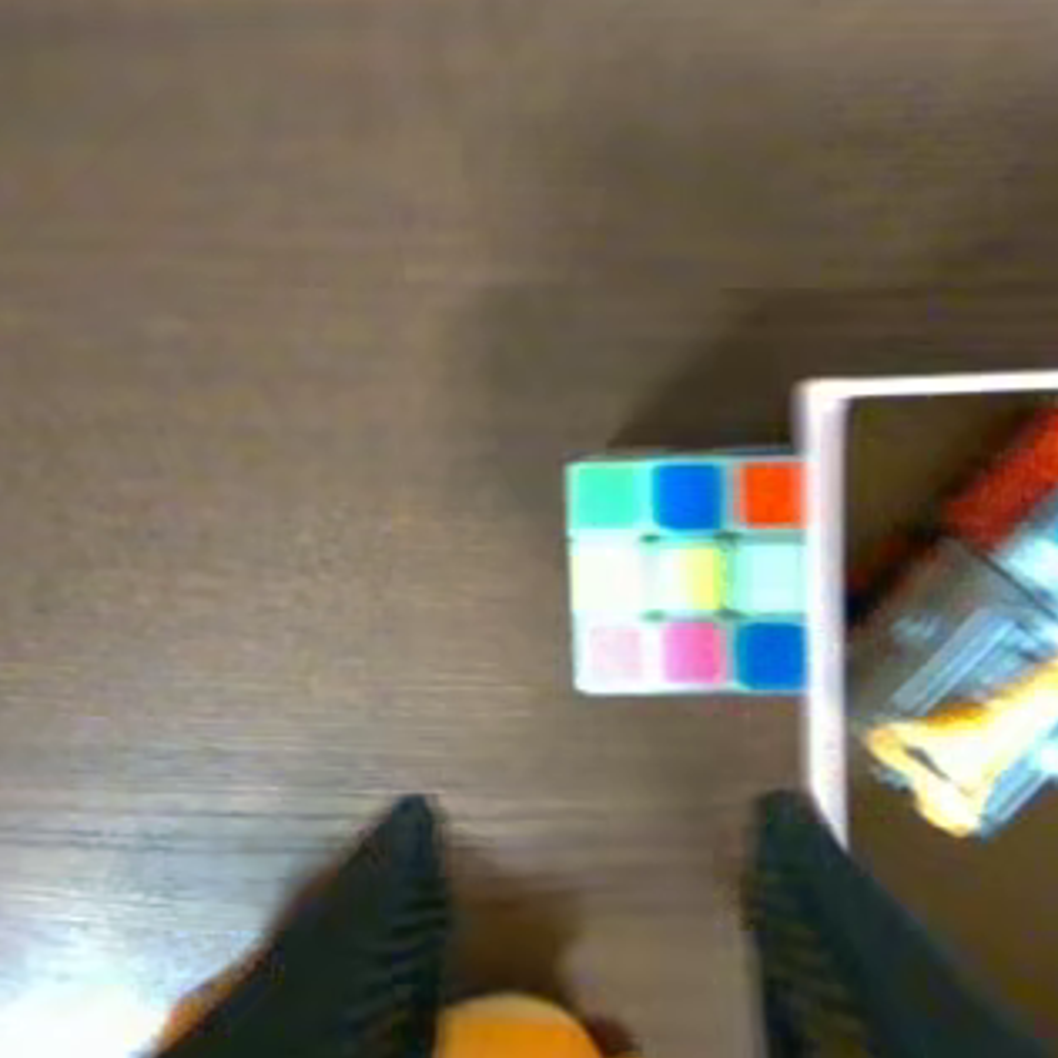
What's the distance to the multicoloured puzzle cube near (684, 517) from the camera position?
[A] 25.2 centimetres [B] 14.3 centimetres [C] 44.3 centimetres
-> A
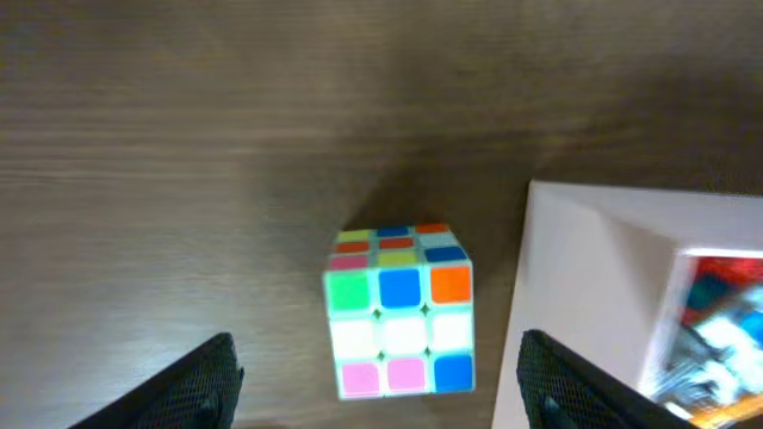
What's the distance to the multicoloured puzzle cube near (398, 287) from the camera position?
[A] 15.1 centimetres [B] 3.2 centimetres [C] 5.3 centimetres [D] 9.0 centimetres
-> A
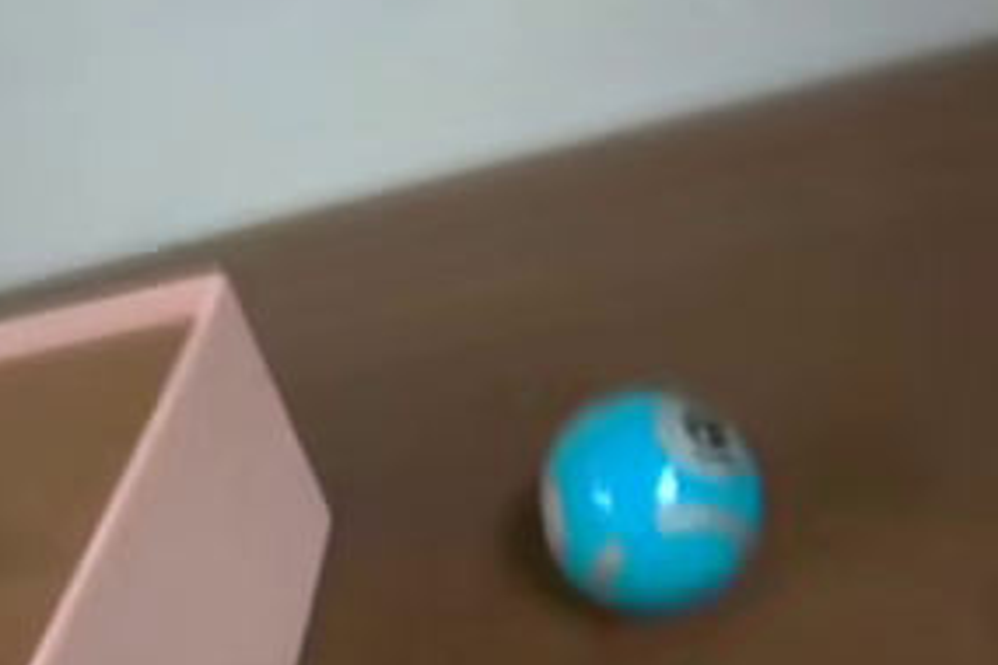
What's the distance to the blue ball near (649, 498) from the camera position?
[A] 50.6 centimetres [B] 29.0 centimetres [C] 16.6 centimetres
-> B
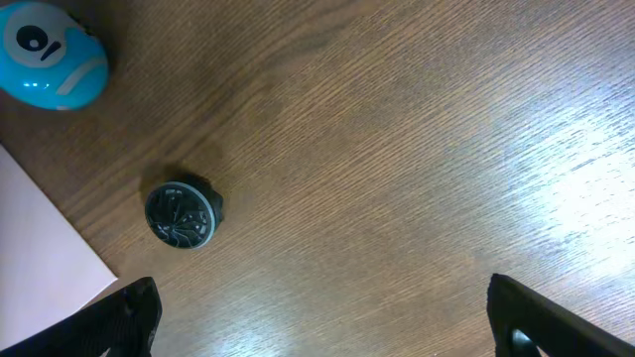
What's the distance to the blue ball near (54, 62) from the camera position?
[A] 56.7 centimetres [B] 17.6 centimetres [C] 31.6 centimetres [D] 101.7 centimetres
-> B
